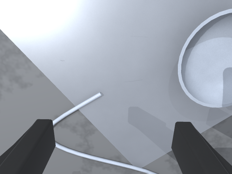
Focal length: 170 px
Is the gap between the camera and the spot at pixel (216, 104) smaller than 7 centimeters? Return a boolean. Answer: false
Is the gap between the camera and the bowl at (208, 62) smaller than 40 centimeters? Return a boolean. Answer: true
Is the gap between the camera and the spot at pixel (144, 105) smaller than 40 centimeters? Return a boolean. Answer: true
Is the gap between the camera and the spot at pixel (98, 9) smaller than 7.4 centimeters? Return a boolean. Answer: false
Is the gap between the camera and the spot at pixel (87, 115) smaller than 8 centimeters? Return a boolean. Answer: false
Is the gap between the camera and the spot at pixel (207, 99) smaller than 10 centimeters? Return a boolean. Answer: false
